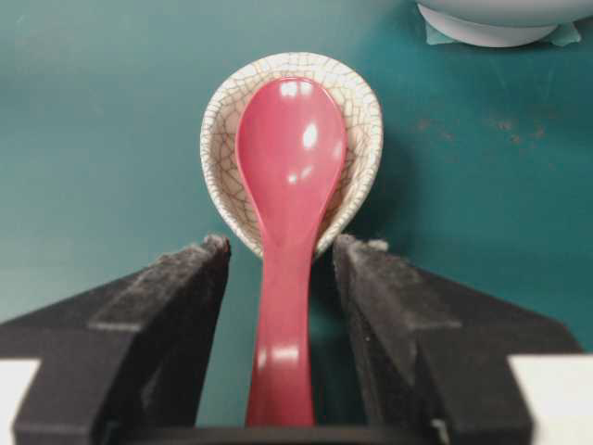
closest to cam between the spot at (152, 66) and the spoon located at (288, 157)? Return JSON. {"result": "spoon located at (288, 157)"}
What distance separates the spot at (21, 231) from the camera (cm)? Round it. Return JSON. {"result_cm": 22}
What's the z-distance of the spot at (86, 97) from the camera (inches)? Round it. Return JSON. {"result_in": 10}
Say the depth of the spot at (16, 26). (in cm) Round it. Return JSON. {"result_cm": 29}
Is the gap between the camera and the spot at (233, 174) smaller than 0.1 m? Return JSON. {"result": false}
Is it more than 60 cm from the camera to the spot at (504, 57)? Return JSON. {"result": false}
